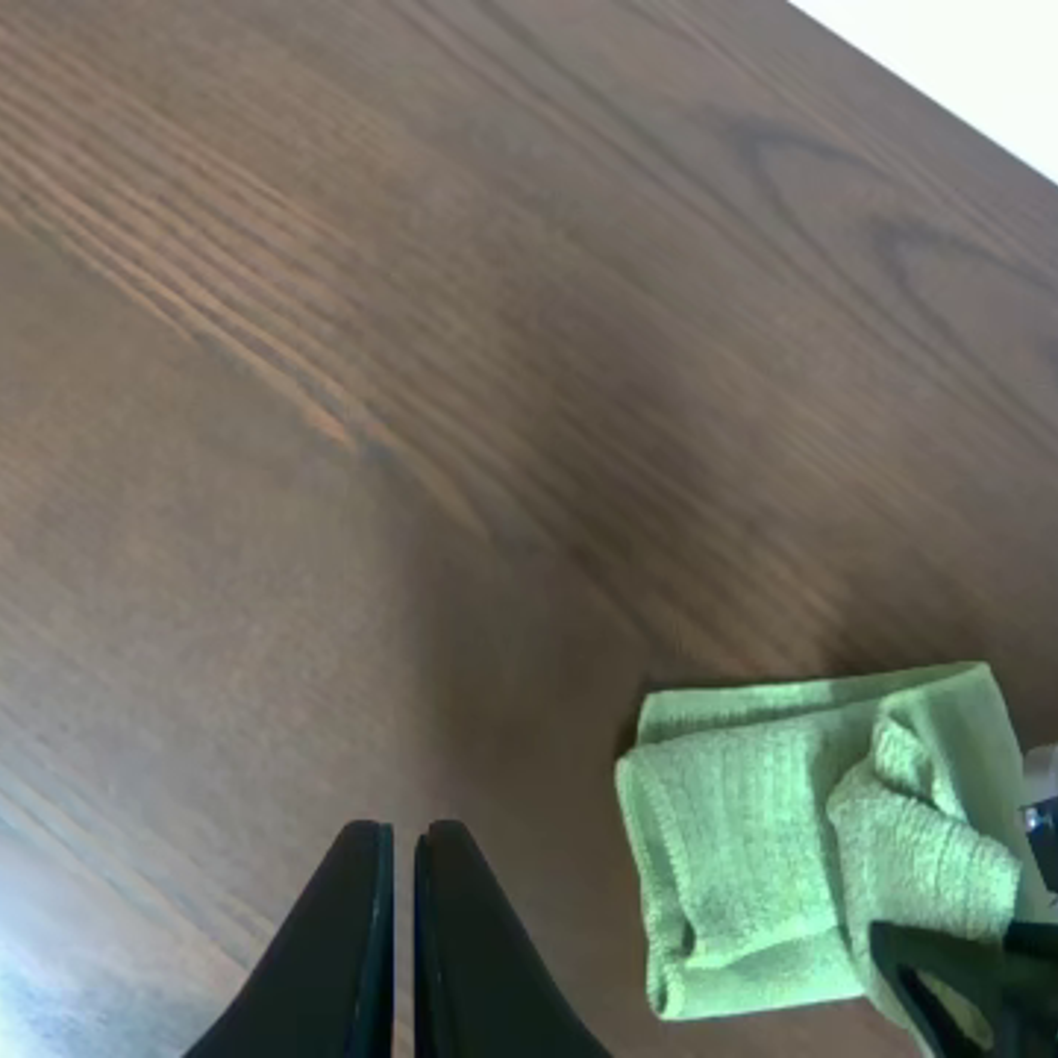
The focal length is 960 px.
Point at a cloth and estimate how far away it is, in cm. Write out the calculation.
Position in the image: (818, 794)
Opposite edges: (815, 684), (844, 997)
Span in the image = sqrt((844 - 815)^2 + (997 - 684)^2) = 314 px
Actual span: about 11.7 cm
Distance = focal length * actual span / span in the image = 960 * 11.7 / 314 = 35.8 cm
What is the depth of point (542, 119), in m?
0.444
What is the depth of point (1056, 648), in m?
0.421
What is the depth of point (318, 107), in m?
0.420
